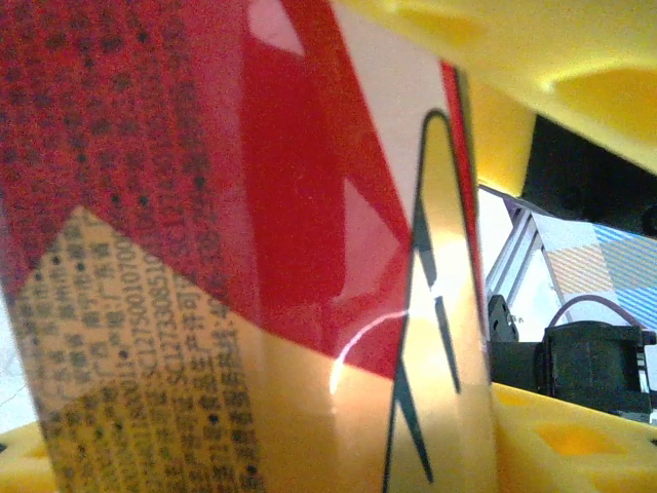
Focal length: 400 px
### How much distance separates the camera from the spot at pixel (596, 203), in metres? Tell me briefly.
Close to 0.104 meters.

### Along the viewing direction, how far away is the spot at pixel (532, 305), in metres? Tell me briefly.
Somewhere near 0.572 meters.

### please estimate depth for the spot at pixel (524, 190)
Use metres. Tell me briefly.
Maybe 0.103 meters.

